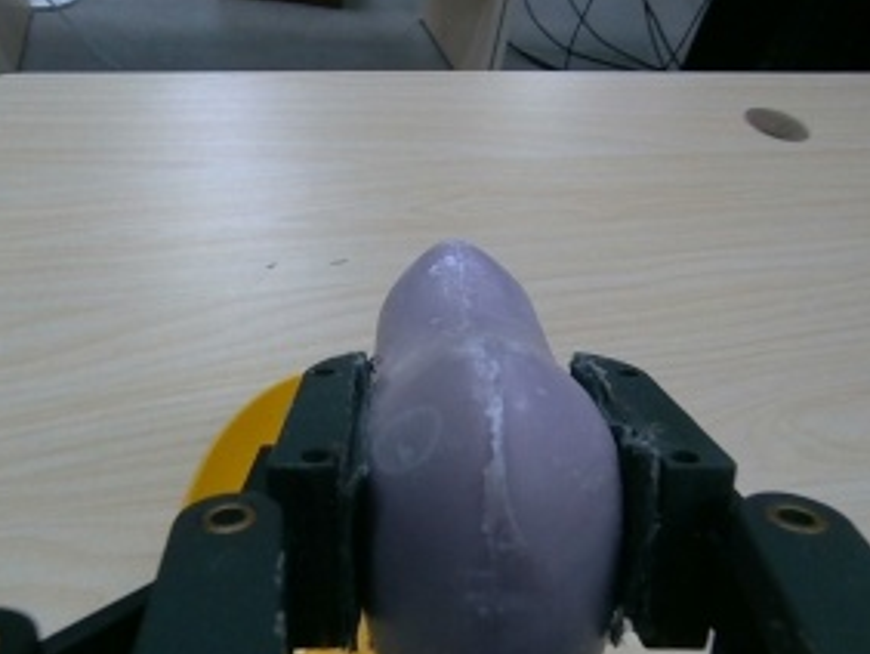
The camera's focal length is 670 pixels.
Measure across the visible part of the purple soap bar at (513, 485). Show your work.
Physical size: about 2.9 cm
Edges: (371, 485), (618, 485)
Size in the image = 618 - 371 = 247 px
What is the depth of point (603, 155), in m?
0.45
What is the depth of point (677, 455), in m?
0.08
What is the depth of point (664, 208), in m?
0.41
